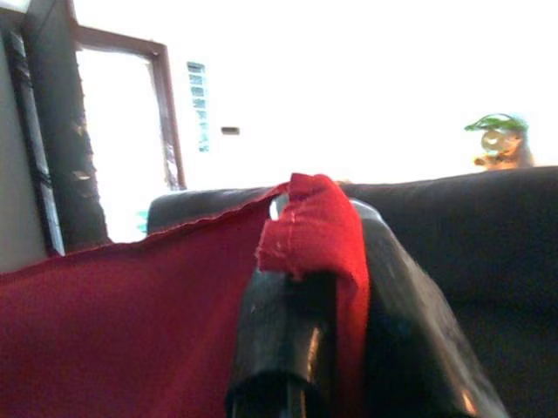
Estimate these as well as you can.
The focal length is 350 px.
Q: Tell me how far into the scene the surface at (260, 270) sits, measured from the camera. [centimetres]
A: 6.2cm
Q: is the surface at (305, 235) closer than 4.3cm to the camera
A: no
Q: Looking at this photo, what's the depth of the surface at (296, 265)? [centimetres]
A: 5.8cm
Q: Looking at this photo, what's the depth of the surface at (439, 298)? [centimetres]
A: 6.0cm
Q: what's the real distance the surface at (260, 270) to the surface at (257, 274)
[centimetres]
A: 0.1cm
